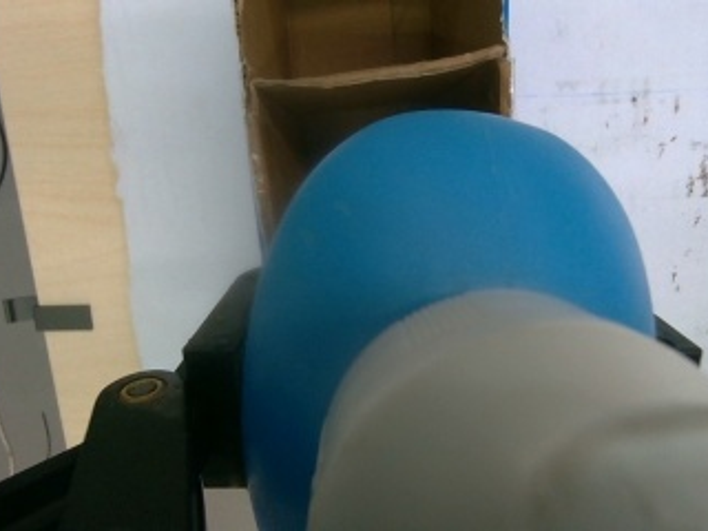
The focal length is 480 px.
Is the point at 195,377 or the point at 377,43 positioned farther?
the point at 377,43

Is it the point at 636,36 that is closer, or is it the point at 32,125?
the point at 636,36

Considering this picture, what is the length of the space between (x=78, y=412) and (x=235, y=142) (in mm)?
261

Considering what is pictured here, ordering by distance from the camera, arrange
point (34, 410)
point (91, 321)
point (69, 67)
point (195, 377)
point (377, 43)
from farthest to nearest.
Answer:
point (34, 410), point (91, 321), point (69, 67), point (377, 43), point (195, 377)

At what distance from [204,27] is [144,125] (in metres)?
0.081

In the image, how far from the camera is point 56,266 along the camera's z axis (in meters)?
0.381

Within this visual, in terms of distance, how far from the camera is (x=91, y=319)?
0.387 meters

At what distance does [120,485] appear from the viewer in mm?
62

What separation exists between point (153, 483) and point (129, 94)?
13.73 inches

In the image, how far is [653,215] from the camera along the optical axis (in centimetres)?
35.1

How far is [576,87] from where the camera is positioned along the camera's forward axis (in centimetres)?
33.3

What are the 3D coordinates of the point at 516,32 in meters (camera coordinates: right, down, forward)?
(0.113, -0.162, 0.327)

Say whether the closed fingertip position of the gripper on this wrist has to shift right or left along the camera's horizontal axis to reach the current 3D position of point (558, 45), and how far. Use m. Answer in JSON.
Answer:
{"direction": "right", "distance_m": 0.129}

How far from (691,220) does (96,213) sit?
450 mm

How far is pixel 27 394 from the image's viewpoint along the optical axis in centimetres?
109.4

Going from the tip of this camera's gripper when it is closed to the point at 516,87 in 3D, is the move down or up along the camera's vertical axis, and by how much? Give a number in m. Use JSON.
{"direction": "up", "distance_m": 0.133}

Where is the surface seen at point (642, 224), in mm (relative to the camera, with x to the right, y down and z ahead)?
(217, -31, 353)

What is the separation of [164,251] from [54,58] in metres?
0.156

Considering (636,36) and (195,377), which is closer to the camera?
(195,377)

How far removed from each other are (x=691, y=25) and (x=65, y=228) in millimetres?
480

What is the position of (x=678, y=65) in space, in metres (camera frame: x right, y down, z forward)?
(0.229, -0.142, 0.330)

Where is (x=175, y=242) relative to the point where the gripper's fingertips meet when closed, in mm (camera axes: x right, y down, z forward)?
(-148, -25, 255)

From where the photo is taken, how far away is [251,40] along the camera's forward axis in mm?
185

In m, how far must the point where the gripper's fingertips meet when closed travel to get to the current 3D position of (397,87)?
0.115

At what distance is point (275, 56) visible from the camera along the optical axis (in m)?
0.253

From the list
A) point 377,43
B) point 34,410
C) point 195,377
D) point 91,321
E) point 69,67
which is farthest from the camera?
point 34,410

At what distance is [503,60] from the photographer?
17.7 cm
